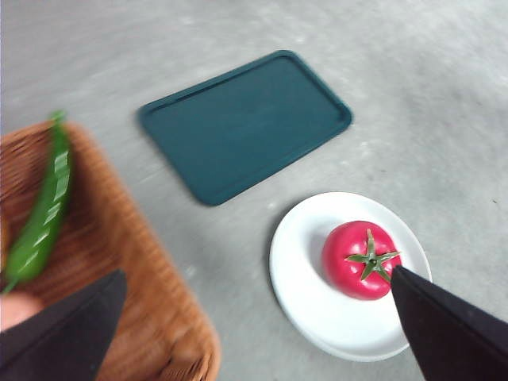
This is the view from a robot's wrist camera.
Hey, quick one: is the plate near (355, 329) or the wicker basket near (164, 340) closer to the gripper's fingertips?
the wicker basket
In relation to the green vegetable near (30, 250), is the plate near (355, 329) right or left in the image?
right
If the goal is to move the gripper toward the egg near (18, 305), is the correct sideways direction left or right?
left
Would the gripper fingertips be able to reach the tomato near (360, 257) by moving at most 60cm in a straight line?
yep
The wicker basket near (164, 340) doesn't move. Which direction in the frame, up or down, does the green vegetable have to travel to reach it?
down
